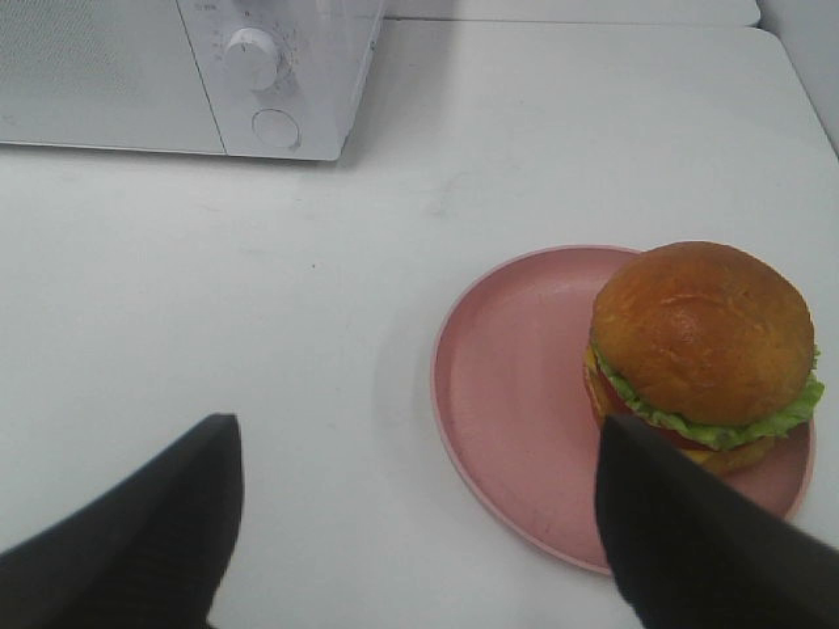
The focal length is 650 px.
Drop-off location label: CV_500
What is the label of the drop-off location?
The drop-off location label is CV_500.

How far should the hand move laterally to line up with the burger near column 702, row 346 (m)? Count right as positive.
+0.137

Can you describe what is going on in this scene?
A burger with lettuce sits on the right side of a pink plate on a white surface. A grey, box-like object with a round knob stands at the upper left. Two dark gripper fingers reach in from the bottom of the view.

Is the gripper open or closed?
The gripper is open.

